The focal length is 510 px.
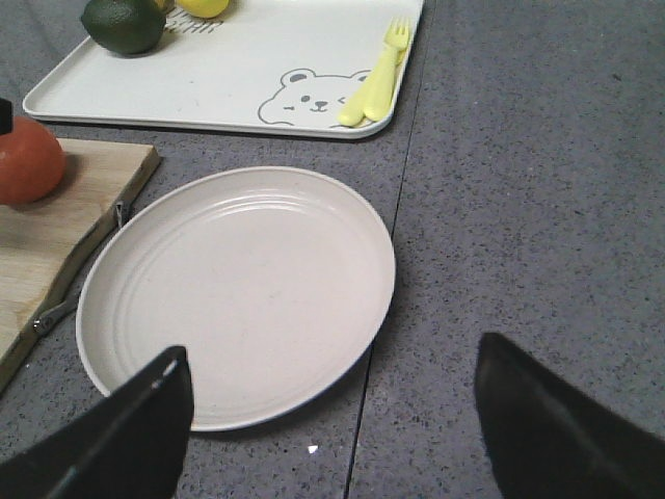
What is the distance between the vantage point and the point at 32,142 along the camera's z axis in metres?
0.386

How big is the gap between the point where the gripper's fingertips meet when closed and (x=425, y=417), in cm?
17.4

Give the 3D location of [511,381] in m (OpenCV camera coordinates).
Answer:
(0.034, 0.026, 0.095)

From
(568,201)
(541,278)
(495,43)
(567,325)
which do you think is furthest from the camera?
(495,43)

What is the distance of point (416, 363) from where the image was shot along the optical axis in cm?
29.3

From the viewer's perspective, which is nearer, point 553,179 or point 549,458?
point 549,458

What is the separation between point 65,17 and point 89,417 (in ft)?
2.430

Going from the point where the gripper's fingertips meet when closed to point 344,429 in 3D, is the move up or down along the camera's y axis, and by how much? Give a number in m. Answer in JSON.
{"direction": "down", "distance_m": 0.070}

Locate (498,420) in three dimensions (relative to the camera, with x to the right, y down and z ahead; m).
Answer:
(0.033, 0.036, 0.102)

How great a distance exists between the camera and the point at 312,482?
0.257 metres

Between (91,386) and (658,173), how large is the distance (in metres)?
0.404

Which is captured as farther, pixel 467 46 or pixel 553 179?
pixel 467 46

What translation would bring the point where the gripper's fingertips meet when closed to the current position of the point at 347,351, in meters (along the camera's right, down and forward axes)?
(0.007, 0.032, 0.169)

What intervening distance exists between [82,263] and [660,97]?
1.553 feet

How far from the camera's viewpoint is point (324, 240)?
357 millimetres

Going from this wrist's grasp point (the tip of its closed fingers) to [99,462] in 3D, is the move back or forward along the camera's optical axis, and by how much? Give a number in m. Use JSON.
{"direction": "back", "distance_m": 0.045}

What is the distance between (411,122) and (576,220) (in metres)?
0.161

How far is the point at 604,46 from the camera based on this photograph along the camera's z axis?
19.04 inches

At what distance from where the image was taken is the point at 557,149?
0.397 meters

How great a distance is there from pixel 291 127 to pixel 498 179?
174 millimetres

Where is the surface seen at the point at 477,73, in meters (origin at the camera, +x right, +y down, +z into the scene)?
(0.138, -0.153, 0.479)

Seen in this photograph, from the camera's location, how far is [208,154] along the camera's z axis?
44.8 cm

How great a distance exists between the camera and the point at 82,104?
1.713 feet

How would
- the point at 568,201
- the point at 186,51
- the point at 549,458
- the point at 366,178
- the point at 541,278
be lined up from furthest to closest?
the point at 186,51
the point at 366,178
the point at 568,201
the point at 541,278
the point at 549,458

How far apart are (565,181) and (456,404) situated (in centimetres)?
19.3

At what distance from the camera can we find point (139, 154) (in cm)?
43.3

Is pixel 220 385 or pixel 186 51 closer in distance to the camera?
pixel 220 385
